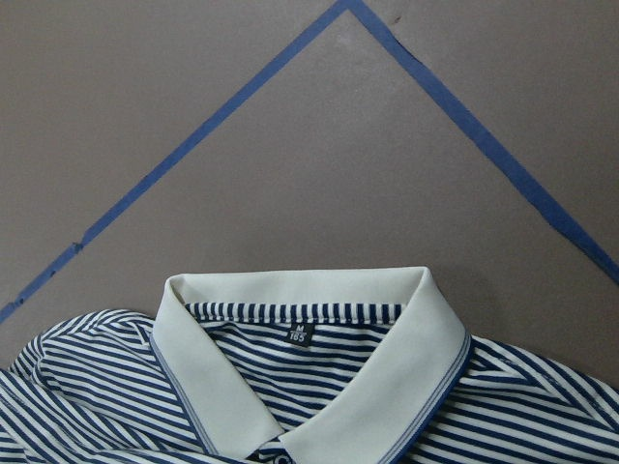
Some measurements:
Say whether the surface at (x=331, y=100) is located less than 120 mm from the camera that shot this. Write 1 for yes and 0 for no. 0
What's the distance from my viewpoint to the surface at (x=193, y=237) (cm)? 30.4 cm
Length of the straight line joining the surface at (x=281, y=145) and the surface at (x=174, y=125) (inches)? 3.6 in
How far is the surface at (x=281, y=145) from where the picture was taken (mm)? 294 mm
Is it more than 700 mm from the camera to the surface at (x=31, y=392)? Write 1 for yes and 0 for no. 0
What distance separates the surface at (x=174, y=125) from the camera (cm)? 33.0 cm
